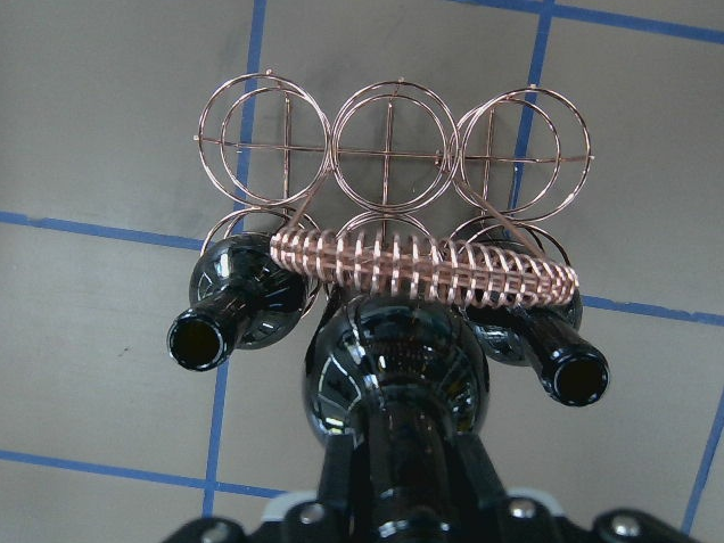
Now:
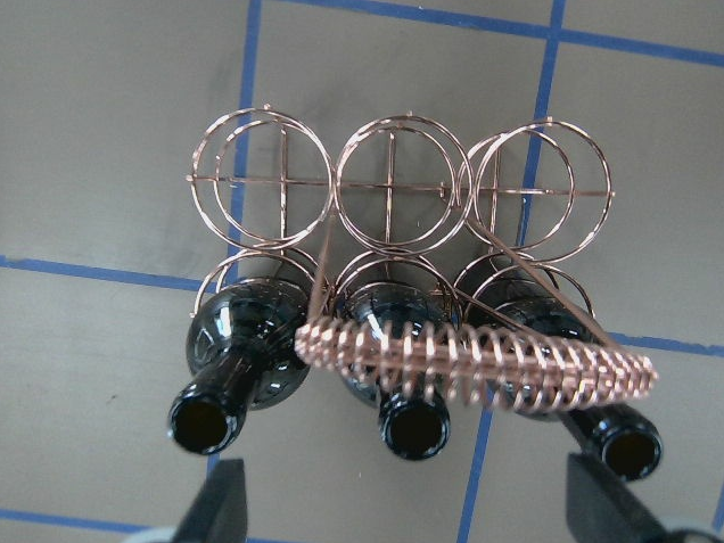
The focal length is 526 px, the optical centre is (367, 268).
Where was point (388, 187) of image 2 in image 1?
[385, 154]
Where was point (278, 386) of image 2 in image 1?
[271, 327]
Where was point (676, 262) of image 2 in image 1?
[663, 232]
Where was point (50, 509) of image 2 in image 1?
[67, 453]
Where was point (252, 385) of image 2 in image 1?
[244, 318]
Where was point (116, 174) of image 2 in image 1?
[130, 139]
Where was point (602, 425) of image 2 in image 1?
[556, 353]
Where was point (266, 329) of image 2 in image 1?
[263, 274]
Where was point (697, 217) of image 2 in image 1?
[684, 189]
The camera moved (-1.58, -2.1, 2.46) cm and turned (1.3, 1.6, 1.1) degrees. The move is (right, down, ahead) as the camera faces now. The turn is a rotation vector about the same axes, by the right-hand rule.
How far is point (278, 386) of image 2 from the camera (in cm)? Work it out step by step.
In image 1: (271, 327)
Lens distortion: small
Without the rotation = (271, 327) rotated by (-1.3, -1.6, -1.1) degrees = (257, 341)
Parallax in y = 341 - 386 = -45 px
Pixels from centre = 341 - 268 = 73 px
Depth = (focal length * move down - pixels from centre * move ahead) / parallax = (526 * (-2.1) - 73 * 2.46) / (-45) = (-1104.6 - 179.58) / (-45) = -1284.18 / (-45) = 28.5 cm
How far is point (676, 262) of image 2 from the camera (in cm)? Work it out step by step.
In image 1: (663, 232)
Lens distortion: small
Without the rotation = (663, 232) rotated by (-1.3, -1.6, -1.1) degrees = (643, 239)
Parallax in x = 643 - 676 = -33 px
Pixels from centre = 643 - 367 = 276 px
Depth = (focal length * move right - pixels from centre * move ahead) / parallax = (526 * (-1.58) - 276 * 2.46) / (-33) = (-831.08 - 678.96) / (-33) = -1510.04 / (-33) = 45.8 cm
